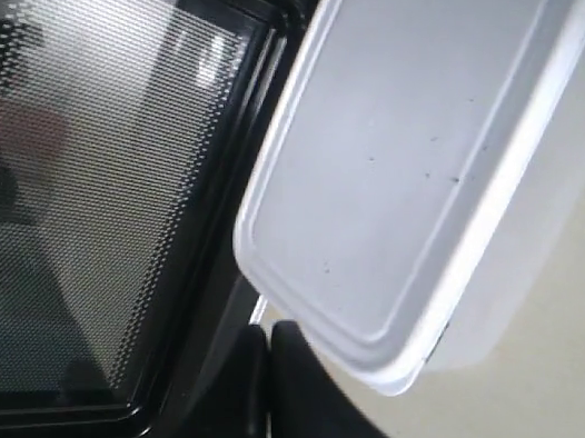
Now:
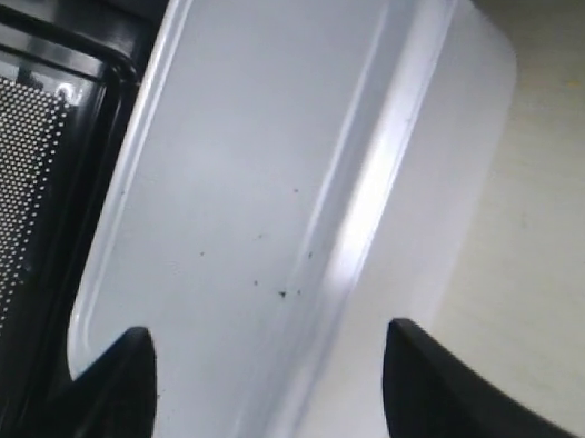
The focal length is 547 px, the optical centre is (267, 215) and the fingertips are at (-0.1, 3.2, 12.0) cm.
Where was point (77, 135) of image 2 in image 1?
[247, 71]
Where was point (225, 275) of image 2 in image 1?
[397, 172]
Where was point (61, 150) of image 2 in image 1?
[233, 85]
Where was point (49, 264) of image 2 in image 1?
[211, 188]
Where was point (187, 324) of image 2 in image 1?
[355, 214]
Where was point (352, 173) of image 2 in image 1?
[529, 81]
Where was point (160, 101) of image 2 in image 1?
[331, 30]
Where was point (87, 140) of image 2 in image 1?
[254, 76]
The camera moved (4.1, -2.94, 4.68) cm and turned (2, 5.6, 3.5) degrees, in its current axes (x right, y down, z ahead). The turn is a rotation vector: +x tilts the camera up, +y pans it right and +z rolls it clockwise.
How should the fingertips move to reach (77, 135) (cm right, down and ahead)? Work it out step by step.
Match in image 1: (247, 71)
Lens distortion: small
Corrected for the turn = (247, 71) rotated by (-2, -5.6, -3.5) degrees = (185, 93)
Parallax in x = 185 − 77 = 108 px
Pixels from centre = 185 − 267 = -82 px
Depth = (focal length × move right − pixels from centre × move ahead) / parallax = (547 × 4.1 − (-82) × 4.68) / 108 = (2242.7 − (-383.76)) / 108 = 2626.46 / 108 = 24.3 cm
Right of the camera = (x − centre x) × depth / focal length = (77 − 267) × 24.3 / 547 = -8.4 cm
Down from the camera = (y − centre y) × depth / focal length = (135 − 215) × 24.3 / 547 = -3.6 cm
From the fingertips = (right, down, depth) − fingertips = (-8.4, -3.6, 24.3) − (-0.1, 3.2, 12.0) = (-8.3, -6.8, 12.3) cm
Would the fingertips close on that exact spot? no
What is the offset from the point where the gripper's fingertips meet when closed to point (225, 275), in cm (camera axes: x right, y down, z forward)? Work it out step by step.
Match in image 1: (397, 172)
Lens distortion: small
Corrected for the turn = (397, 172) rotated by (-2, -5.6, -3.5) degrees = (339, 186)
Parallax in x = 339 − 225 = 114 px
Pixels from centre = 339 − 267 = 72 px
Depth = (focal length × move right − pixels from centre × move ahead) / parallax = (547 × 4.1 − 72 × 4.68) / 114 = (2242.7 − 336.96) / 114 = 1905.74 / 114 = 16.7 cm
Right of the camera = (x − centre x) × depth / focal length = (225 − 267) × 16.7 / 547 = -1.3 cm
Down from the camera = (y − centre y) × depth / focal length = (275 − 215) × 16.7 / 547 = 1.8 cm
From the fingertips = (right, down, depth) − fingertips = (-1.3, 1.8, 16.7) − (-0.1, 3.2, 12.0) = (-1.2, -1.4, 4.7) cm
Would the fingertips close on that exact spot? no
